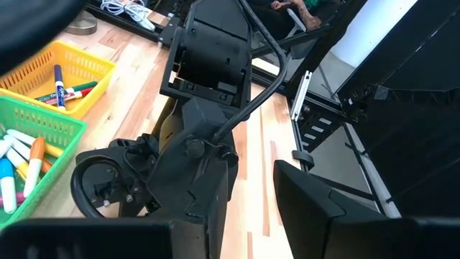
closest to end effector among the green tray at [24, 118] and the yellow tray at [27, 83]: the green tray
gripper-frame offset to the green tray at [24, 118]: left by 11.7 inches / down by 1.4 inches / forward by 8.2 inches
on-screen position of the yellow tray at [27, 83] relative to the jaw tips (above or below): above
